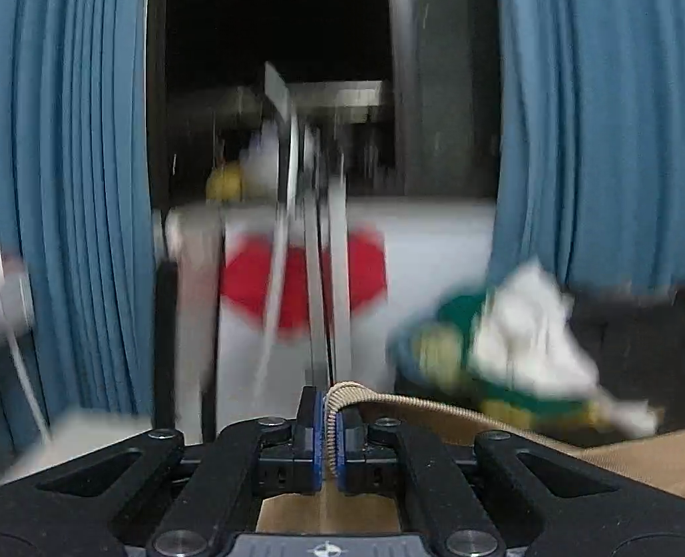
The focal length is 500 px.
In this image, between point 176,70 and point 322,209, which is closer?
point 322,209

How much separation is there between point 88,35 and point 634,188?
1772mm

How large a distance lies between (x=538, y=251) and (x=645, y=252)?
0.416 meters

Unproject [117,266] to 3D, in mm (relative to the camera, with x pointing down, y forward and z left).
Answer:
(-39, 1415, 688)

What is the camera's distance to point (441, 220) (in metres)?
1.464

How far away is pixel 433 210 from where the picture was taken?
1.458m

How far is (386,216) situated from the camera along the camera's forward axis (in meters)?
1.458

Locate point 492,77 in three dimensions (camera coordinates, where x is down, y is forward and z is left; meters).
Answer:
(-0.664, 1.502, -0.500)

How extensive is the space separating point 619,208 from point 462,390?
802mm

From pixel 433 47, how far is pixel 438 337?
937 mm

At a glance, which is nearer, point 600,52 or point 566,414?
point 566,414

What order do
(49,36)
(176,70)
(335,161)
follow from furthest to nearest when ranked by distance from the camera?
(176,70), (49,36), (335,161)

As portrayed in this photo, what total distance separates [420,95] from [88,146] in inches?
41.65

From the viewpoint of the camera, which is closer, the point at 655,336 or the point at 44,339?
the point at 655,336

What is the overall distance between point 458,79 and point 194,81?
92.7 centimetres

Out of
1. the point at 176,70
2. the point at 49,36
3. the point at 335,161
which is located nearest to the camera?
the point at 335,161

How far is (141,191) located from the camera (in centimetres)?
138.9

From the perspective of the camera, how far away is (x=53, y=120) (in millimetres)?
1319

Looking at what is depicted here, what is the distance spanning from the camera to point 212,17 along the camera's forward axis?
155.4 centimetres

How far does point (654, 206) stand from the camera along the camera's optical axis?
1.399 m

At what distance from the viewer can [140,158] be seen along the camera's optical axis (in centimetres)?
137.6

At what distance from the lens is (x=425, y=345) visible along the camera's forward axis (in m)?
1.256

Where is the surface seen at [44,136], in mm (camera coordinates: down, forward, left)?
(-448, 1307, 928)
